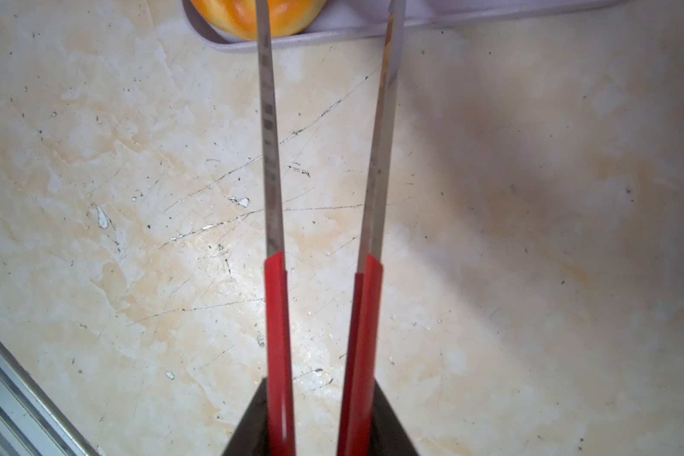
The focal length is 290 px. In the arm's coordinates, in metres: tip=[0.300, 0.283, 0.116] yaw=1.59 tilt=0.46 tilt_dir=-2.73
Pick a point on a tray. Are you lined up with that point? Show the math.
Tray: pixel (442, 4)
Where the gripper would land: (314, 400)
Offset right in the image ≈ 0.057 m
Offset up in the image ≈ 0.171 m
Image right, in the arm's axes = (cos(yaw), sin(yaw)) = (cos(1.59), sin(1.59)) = (-0.019, 1.000)
Image up, in the arm's axes = (-sin(yaw), cos(yaw)) = (-1.000, -0.019)
Move = offset right × image right + offset up × image up = 0.057 × (-0.019, 1.000) + 0.171 × (-1.000, -0.019) = (-0.172, 0.054) m
Target = tip + move = (0.300, 0.283) + (-0.172, 0.054) = (0.128, 0.337) m
Distance to move = √((-0.172)² + 0.054²) = 0.180 m
Lined up (within 0.02 m)? 0.180 ≥ 0.02, so no
